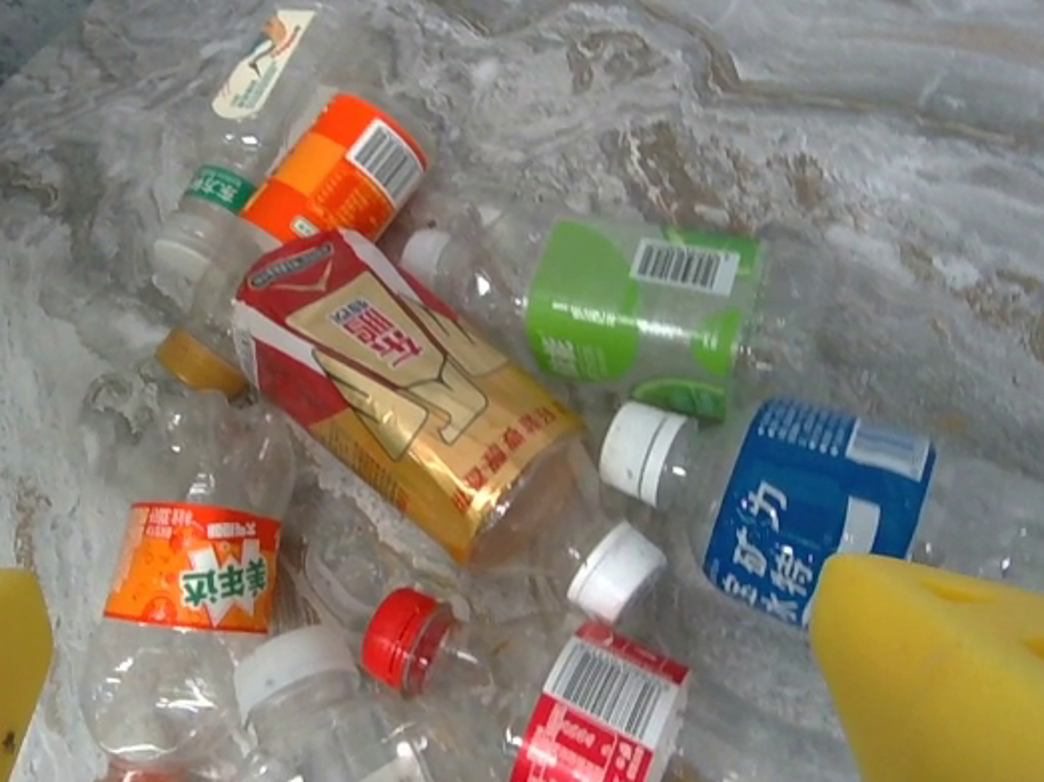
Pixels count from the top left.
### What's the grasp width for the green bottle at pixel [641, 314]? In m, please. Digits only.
0.062

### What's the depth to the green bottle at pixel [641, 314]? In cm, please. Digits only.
26.4

